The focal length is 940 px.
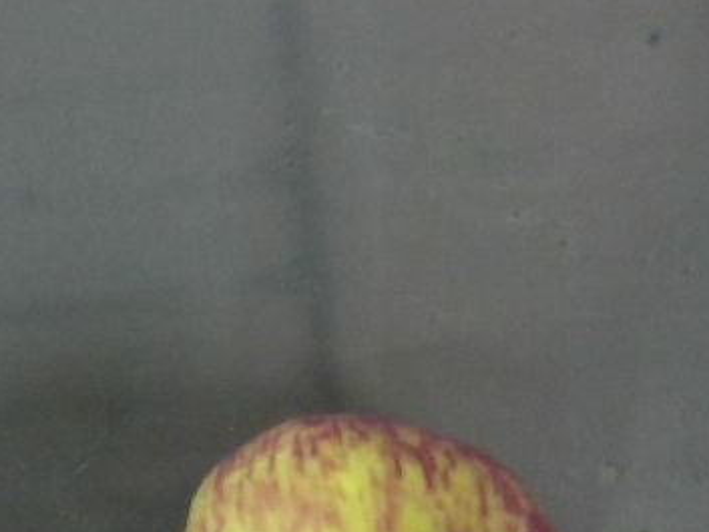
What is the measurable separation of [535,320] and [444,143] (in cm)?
3.5

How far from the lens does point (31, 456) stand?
0.555ft

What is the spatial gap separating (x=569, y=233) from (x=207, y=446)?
0.074 meters

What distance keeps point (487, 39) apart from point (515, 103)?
0.011m

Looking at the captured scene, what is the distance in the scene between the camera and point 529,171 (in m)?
0.162

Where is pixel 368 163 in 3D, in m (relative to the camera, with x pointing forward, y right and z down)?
(0.161, 0.002, -0.017)

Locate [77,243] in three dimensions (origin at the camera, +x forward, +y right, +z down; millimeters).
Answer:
(163, -49, -4)

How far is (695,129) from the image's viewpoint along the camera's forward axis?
161 mm

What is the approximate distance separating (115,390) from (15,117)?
5.1cm

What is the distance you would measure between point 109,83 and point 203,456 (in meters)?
0.068

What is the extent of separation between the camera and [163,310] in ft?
0.540

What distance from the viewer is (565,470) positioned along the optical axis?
0.559 ft

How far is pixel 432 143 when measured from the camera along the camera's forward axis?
0.161m

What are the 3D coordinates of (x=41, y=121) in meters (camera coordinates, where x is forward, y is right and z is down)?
(0.159, -0.054, -0.025)

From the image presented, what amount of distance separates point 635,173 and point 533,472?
56mm

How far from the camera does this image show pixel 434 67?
159mm

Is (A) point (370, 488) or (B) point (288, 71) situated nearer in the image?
(A) point (370, 488)

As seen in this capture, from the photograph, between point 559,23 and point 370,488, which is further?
point 559,23

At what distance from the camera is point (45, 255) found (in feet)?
0.536

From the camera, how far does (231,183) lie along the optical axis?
161mm

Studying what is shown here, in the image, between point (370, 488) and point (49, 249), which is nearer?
point (370, 488)
